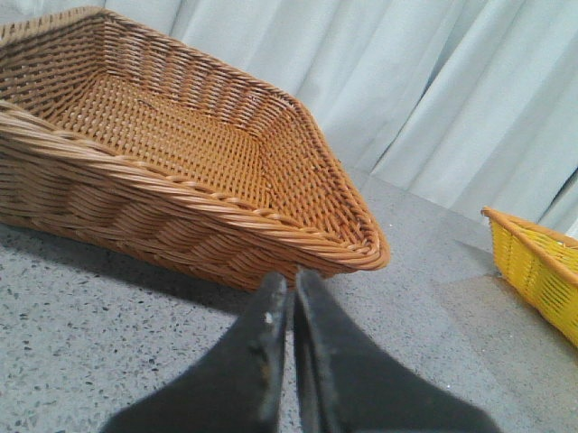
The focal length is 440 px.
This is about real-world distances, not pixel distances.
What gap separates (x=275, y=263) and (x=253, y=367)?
16.7 centimetres

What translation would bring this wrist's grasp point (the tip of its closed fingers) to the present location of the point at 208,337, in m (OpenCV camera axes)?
(-0.039, 0.035, 0.101)

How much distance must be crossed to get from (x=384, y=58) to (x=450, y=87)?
0.361 feet

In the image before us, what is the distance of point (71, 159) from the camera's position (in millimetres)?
173

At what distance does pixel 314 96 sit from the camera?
2.106 feet

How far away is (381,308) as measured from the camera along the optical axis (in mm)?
332

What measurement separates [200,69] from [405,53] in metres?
0.285

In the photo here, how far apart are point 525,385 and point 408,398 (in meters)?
0.344

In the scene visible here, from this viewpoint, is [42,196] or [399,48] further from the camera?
[399,48]

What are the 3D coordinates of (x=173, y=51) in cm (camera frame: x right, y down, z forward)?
(-12.0, -15.2, 46.2)

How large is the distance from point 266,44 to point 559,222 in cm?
60.5

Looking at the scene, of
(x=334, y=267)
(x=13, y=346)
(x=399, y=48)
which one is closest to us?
(x=13, y=346)

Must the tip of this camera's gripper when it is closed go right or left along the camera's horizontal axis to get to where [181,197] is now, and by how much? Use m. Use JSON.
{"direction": "left", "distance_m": 0.045}

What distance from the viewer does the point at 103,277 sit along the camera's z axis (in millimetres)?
218

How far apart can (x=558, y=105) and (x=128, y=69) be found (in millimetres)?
625

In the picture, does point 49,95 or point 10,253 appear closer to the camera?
point 10,253

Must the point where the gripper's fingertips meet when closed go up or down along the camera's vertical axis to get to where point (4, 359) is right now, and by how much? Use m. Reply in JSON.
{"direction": "down", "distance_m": 0.025}

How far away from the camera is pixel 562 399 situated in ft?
1.148

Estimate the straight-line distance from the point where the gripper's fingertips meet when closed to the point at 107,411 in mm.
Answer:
92

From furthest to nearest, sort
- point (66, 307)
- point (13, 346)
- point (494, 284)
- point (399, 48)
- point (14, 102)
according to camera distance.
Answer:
1. point (399, 48)
2. point (494, 284)
3. point (14, 102)
4. point (66, 307)
5. point (13, 346)

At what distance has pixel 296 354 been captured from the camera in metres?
0.102

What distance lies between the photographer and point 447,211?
2.374ft

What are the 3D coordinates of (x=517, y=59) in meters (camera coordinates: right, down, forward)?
(0.337, -0.207, 0.667)

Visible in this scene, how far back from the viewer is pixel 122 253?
0.235 meters

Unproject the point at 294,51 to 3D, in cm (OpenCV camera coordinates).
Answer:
(0.7, -19.7, 59.9)

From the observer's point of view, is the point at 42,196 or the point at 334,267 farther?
the point at 334,267

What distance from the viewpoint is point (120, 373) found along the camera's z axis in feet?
0.585
